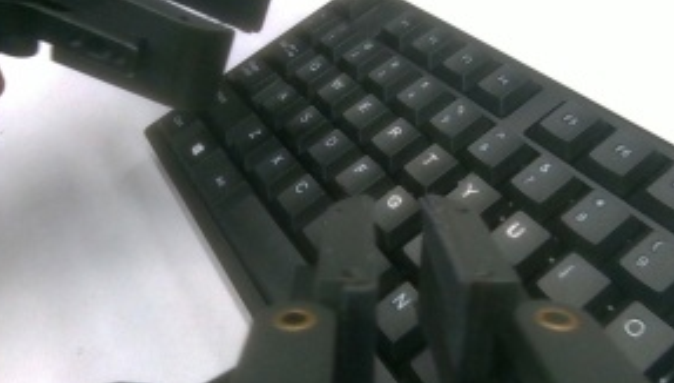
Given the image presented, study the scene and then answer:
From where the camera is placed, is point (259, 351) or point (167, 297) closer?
point (259, 351)

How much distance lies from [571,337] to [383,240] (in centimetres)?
9.2

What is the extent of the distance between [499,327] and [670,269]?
0.248 feet

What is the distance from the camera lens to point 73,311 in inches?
7.85

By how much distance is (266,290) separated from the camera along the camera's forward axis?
158mm

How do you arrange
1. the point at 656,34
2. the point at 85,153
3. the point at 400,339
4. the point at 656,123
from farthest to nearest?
1. the point at 85,153
2. the point at 656,34
3. the point at 656,123
4. the point at 400,339

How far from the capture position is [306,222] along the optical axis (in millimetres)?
169

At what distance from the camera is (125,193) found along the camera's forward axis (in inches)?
9.15

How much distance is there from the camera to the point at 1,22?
11.6cm

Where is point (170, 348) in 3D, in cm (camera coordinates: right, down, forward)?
(-5.7, 5.4, 17.6)

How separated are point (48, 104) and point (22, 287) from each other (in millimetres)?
129

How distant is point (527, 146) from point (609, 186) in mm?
26

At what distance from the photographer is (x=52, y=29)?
0.122 m

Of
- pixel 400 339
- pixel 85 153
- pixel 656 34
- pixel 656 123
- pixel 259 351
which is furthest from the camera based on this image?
pixel 85 153

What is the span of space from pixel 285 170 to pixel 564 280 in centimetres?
10.0

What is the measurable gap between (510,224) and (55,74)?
0.295 meters

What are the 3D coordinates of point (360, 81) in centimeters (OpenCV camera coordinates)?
(1.0, -4.4, 20.5)

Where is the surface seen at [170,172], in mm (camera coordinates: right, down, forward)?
(-68, -8, 213)

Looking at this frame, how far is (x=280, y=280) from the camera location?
0.516ft

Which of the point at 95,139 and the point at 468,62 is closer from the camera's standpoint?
the point at 468,62

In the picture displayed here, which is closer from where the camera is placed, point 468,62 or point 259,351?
point 259,351

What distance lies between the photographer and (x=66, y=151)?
26.6 cm

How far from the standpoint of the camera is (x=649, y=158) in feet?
0.466
